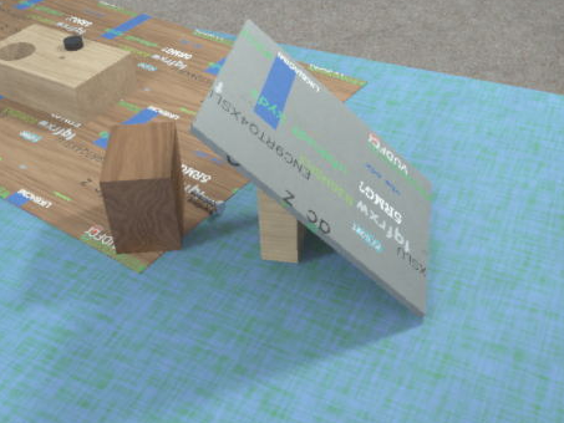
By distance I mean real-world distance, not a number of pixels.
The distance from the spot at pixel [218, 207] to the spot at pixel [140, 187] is 0.10 meters.
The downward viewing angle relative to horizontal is 40°.
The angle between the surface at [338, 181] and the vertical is 47°.
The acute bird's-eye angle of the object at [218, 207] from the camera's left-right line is 41°.
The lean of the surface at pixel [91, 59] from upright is 90°.
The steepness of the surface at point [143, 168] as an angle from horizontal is 0°.
